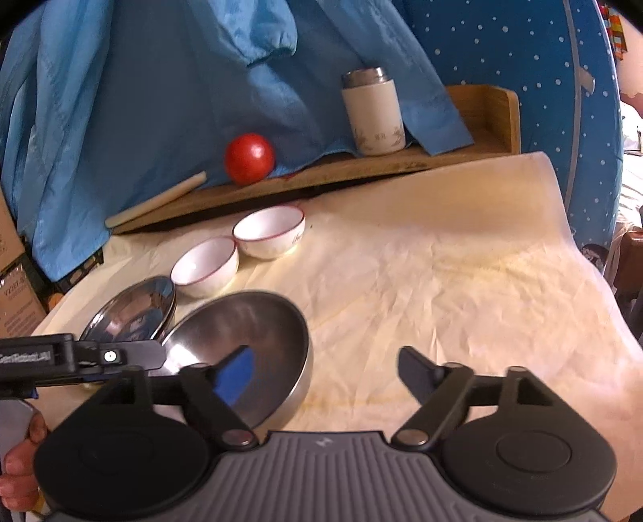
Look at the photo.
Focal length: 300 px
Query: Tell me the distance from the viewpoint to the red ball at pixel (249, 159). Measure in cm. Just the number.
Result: 35.0
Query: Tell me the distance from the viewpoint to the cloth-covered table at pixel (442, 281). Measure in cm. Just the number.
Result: 24.2
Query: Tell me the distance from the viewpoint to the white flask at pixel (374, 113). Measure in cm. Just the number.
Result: 30.3
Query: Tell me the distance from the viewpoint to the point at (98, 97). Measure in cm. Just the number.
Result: 31.9
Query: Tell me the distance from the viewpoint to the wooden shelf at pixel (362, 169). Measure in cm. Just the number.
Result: 32.6
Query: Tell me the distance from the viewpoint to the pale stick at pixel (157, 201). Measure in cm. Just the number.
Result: 43.5
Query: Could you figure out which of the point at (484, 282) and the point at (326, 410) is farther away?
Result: point at (484, 282)
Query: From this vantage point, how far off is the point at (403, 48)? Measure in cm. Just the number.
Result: 27.0
